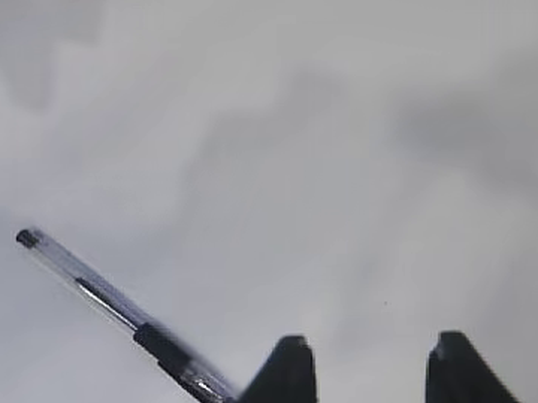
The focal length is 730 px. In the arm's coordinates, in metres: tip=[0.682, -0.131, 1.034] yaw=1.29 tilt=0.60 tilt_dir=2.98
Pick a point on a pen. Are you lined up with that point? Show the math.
Pen: pixel (132, 327)
Spot straight below the gripper: (397, 335)
Offset right in the image ~ -0.133 m
Offset up in the image ~ 0.005 m
Image right, in the arm's axes = (cos(yaw), sin(yaw)) = (cos(1.29), sin(1.29)) = (0.277, 0.961)
Image up, in the arm's axes = (-sin(yaw), cos(yaw)) = (-0.961, 0.277)
Move = offset right * image right + offset up * image up = -0.133 * (0.277, 0.961) + 0.005 * (-0.961, 0.277) = (-0.042, -0.126) m
New position = tip + move = (0.682, -0.131) + (-0.042, -0.126) = (0.640, -0.257) m
Length of the move = sqrt((-0.042)**2 + (-0.126)**2) = 0.133 m
Lined up (within 0.02 m)? 0.133 >= 0.02, so no
